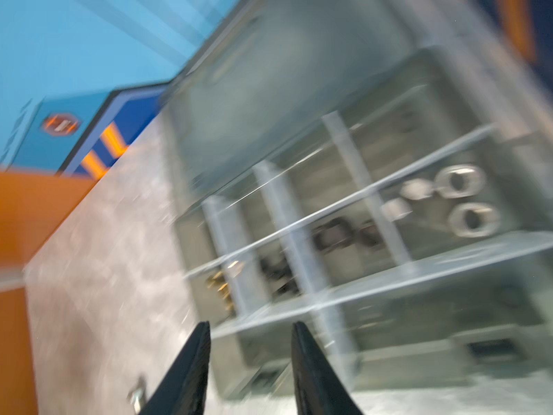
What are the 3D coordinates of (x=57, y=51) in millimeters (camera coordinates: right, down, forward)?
(-254, -169, 237)

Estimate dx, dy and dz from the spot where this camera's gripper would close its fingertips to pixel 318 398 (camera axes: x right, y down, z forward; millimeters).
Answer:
(23, -2, -32)

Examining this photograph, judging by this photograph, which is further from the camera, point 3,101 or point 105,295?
point 105,295

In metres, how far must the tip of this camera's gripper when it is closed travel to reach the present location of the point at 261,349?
0.21

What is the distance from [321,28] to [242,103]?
0.11 m

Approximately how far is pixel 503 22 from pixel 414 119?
10.9 centimetres

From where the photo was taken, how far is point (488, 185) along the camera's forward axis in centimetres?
19.1

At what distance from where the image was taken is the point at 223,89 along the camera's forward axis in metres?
0.30

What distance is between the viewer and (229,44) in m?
0.29

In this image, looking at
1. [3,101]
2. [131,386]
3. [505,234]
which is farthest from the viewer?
[131,386]

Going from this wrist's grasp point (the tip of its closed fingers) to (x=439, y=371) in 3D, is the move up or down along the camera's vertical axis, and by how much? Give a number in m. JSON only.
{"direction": "down", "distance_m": 0.058}

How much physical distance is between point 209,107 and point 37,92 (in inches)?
8.71

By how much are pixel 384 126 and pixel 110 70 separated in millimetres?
341

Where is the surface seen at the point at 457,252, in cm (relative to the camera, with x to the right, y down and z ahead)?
(13.7, 3.2, 19.7)

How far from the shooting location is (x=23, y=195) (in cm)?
41.0

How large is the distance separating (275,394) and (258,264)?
0.12 m

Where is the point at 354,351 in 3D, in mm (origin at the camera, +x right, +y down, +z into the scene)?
(71, 126, 230)

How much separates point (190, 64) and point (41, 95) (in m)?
0.20

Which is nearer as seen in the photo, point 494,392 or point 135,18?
point 494,392

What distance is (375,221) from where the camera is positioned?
225mm

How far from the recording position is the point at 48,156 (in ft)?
1.17

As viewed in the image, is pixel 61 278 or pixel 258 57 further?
pixel 61 278

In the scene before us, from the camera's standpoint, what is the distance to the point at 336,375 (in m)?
0.07

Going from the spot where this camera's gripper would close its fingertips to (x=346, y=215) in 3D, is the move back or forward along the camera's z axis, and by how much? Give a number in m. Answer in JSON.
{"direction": "forward", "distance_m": 0.142}

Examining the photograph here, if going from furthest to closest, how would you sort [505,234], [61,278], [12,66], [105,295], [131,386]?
[61,278] > [105,295] > [131,386] > [12,66] > [505,234]

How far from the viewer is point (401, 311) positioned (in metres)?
0.22

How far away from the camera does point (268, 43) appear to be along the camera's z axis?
27.3 cm
